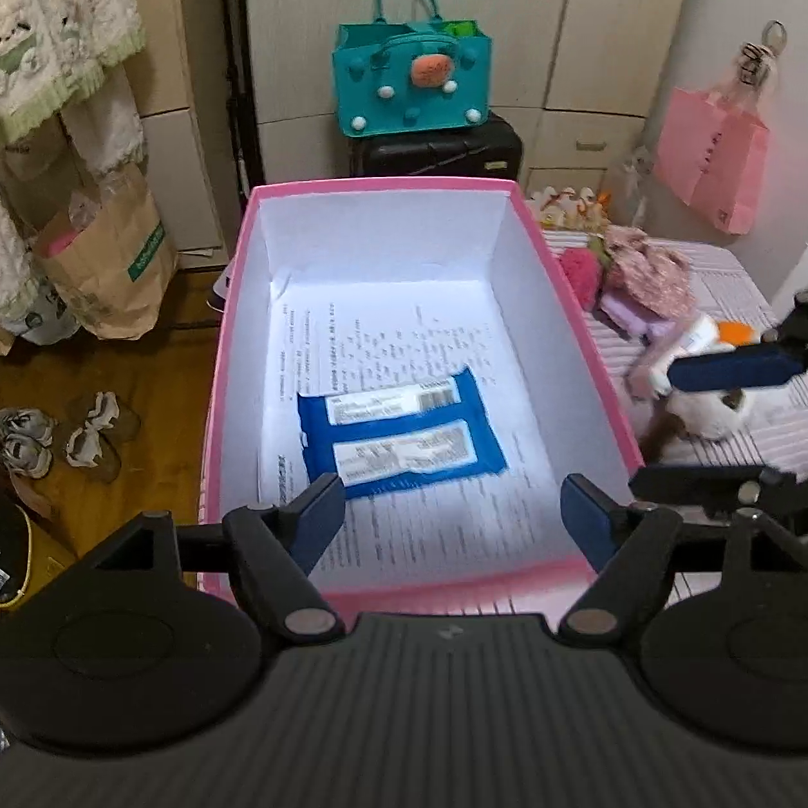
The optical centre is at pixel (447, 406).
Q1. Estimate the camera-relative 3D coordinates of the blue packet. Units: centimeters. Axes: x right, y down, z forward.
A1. (-1.6, 4.2, 31.6)

